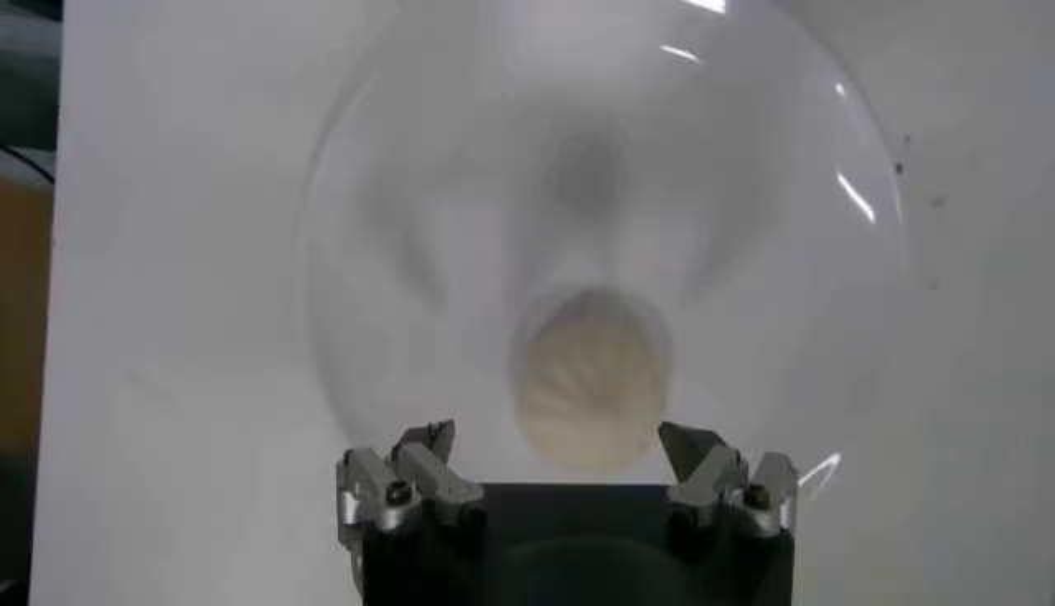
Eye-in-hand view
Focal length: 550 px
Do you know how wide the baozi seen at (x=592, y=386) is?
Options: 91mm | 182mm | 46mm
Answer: 91mm
